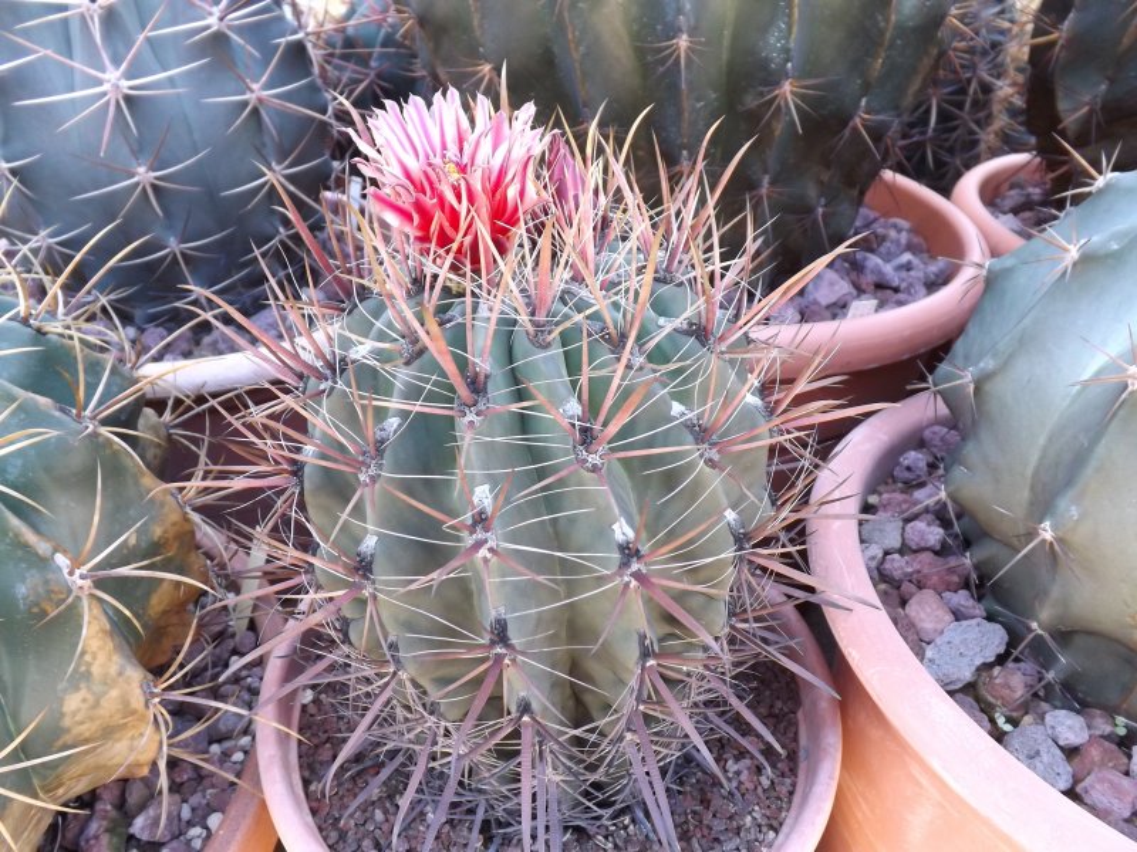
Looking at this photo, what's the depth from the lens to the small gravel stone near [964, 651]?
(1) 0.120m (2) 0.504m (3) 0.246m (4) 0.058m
2
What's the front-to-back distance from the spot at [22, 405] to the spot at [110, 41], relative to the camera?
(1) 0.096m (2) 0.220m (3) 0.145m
1
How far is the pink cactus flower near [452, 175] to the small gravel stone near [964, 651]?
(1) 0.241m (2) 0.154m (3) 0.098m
1
